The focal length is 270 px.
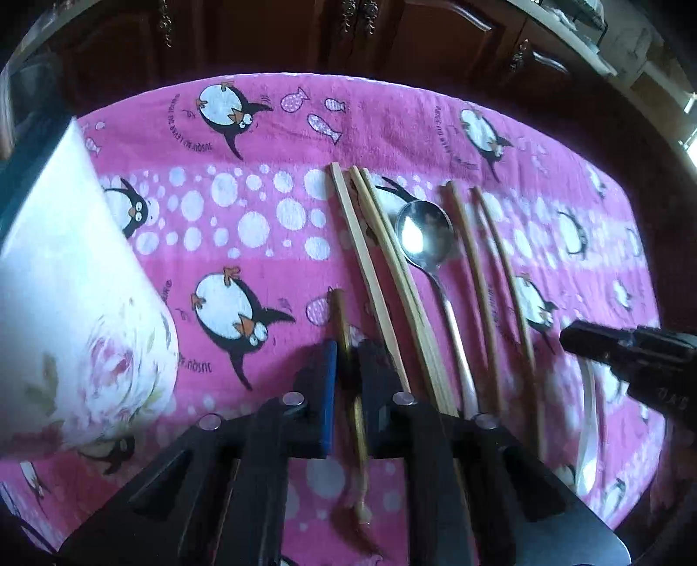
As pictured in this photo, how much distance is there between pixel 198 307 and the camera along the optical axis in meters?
0.123

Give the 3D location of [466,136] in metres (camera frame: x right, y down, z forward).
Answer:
(0.093, -0.114, 0.167)

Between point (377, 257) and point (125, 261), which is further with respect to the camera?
point (377, 257)

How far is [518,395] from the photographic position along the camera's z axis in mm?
126

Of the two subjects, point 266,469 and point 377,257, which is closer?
point 266,469

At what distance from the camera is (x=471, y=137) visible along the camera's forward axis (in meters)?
0.168

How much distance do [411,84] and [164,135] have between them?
618mm

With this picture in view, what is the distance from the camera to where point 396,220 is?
15.5cm

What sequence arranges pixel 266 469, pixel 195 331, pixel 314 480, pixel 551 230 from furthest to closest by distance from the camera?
pixel 551 230 → pixel 195 331 → pixel 314 480 → pixel 266 469

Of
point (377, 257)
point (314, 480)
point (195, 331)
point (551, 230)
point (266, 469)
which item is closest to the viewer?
point (266, 469)

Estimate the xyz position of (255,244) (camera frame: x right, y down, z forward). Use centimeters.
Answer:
(-4.9, -2.2, 14.1)

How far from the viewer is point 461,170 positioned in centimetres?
17.5

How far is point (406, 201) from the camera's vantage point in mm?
169

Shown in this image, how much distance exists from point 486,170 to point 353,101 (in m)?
0.114

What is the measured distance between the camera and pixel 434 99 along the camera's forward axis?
162mm

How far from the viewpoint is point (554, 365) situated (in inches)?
5.41

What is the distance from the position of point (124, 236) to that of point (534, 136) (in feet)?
1.142

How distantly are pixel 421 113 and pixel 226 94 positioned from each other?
13.8 centimetres

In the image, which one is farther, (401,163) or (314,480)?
(401,163)

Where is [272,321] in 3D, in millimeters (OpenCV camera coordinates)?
(-35, 18, 126)

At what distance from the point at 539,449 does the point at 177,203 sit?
0.277 metres

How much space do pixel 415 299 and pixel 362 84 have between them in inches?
6.00

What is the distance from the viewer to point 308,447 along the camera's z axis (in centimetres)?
6.6
